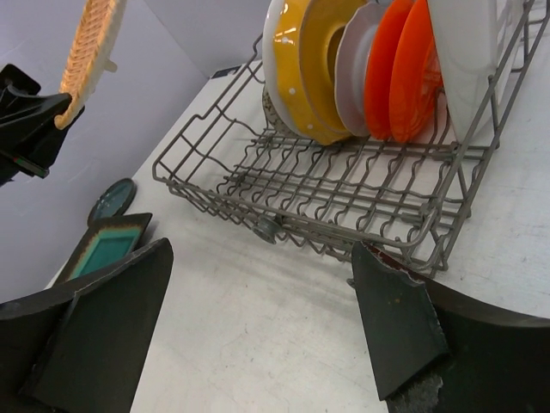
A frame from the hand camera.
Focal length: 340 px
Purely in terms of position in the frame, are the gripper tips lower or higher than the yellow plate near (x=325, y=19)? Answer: lower
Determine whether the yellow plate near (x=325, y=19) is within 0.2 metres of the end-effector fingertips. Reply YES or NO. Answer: NO
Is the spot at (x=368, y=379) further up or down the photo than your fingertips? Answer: down
